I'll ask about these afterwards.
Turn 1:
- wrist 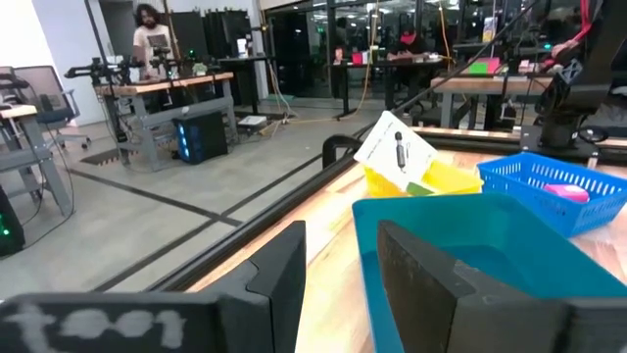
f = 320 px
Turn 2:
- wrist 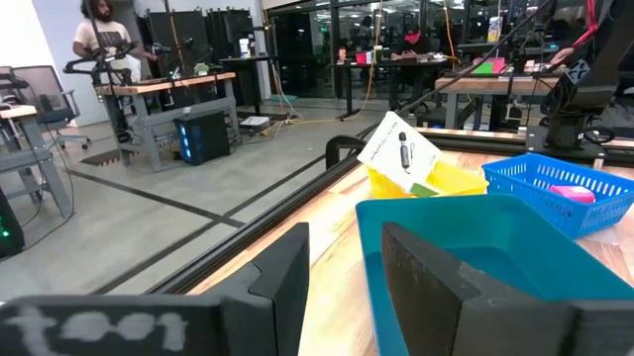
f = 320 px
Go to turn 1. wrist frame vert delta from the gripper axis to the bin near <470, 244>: Down by 15.4 centimetres
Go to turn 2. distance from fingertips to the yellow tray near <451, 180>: 42.6 centimetres
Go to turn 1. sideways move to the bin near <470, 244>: Right by 18.0 centimetres
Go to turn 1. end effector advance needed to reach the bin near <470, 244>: 24.3 centimetres
